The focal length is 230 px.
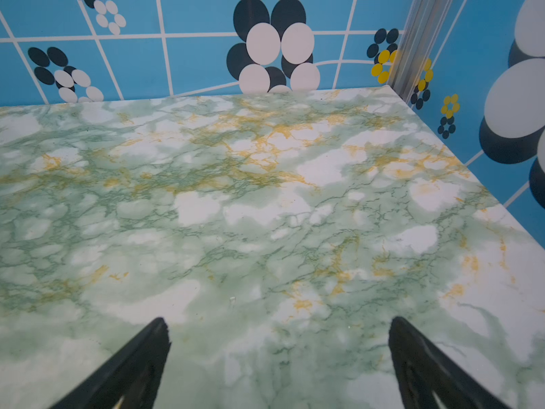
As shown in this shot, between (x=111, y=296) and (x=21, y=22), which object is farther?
(x=21, y=22)

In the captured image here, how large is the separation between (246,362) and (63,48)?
0.466 meters

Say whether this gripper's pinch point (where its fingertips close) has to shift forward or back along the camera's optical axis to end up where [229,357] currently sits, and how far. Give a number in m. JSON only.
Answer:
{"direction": "forward", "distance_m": 0.056}

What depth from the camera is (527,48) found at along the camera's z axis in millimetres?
243

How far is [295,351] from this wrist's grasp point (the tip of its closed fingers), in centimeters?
7.4

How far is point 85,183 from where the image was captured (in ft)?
0.800

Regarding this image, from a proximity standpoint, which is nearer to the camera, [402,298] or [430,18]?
[402,298]

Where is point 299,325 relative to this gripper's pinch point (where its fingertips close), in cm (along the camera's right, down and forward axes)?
(2.0, 3.2, 6.8)

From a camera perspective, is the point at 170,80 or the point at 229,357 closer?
the point at 229,357

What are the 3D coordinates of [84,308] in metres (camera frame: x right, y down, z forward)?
(-0.137, 0.070, 0.168)

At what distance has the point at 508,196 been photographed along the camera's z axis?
0.277 metres

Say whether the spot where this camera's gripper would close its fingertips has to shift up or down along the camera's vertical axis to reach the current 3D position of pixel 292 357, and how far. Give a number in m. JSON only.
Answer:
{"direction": "down", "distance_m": 0.046}

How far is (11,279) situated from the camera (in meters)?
0.180

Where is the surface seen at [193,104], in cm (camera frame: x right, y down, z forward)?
(-12.1, -14.4, 34.8)

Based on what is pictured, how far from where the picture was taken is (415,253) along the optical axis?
0.655 feet

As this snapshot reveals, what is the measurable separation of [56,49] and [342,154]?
0.439 metres

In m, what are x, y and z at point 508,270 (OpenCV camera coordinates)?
(0.197, 0.052, 0.191)

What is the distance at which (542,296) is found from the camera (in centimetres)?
17.8

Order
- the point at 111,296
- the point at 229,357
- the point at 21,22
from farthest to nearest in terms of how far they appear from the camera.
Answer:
the point at 21,22 → the point at 111,296 → the point at 229,357

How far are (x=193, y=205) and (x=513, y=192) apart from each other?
370 millimetres

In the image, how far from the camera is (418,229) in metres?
0.215

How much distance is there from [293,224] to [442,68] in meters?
0.352

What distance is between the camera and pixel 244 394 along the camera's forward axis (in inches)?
5.53

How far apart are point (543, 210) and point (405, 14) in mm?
325

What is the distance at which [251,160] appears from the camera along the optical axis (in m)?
0.272

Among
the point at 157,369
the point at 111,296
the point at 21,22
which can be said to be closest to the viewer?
the point at 157,369

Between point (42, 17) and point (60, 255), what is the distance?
333mm
